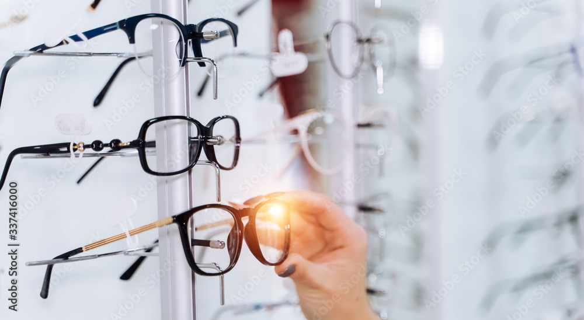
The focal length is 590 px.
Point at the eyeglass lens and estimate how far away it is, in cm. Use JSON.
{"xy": [271, 230], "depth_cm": 41.0}
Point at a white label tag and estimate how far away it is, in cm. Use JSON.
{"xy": [287, 57], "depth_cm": 46.3}
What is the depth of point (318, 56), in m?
0.531
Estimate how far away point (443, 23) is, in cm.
56.0
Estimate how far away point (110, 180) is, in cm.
39.0
